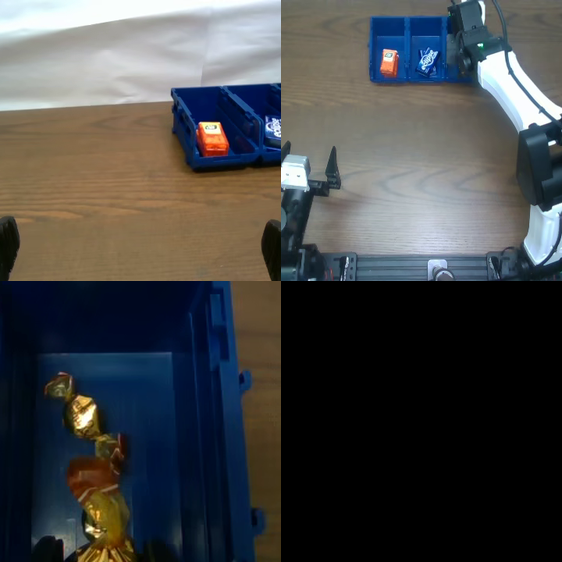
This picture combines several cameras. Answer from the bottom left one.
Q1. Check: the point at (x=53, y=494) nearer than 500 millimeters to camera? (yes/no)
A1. Yes

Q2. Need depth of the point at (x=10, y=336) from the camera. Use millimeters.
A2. Somewhere near 169 millimeters.

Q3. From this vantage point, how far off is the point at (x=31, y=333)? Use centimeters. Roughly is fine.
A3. It's about 20 centimeters away.

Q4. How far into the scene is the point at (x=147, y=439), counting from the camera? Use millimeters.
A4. It's about 219 millimeters away.

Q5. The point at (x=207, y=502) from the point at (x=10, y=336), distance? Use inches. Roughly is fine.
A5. Just about 4 inches.

